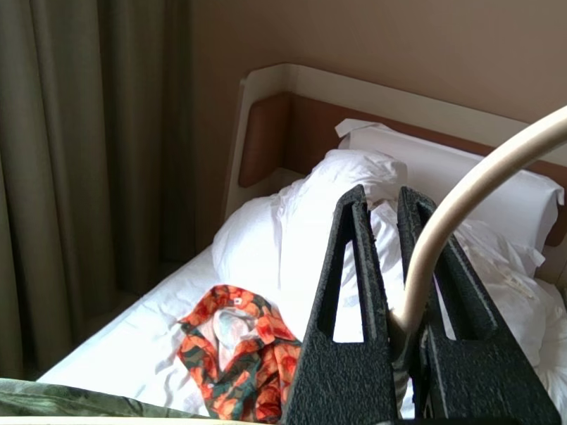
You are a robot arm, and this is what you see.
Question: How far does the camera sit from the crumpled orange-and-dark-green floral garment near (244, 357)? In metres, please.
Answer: 0.947m

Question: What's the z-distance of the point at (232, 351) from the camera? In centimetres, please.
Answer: 101.3cm

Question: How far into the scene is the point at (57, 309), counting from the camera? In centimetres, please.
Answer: 171.2cm

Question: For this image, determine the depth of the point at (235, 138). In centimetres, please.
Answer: 153.6cm

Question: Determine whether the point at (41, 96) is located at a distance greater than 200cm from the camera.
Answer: no

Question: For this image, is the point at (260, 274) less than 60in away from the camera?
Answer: yes

